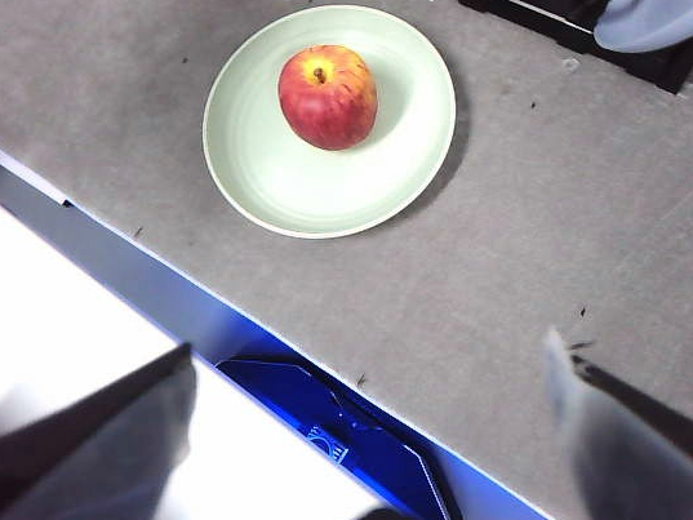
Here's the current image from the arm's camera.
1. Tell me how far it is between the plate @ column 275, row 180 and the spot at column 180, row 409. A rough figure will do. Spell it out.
thirty-six centimetres
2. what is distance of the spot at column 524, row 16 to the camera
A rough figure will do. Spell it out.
forty-six centimetres
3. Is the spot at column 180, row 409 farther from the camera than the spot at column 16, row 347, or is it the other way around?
the spot at column 16, row 347
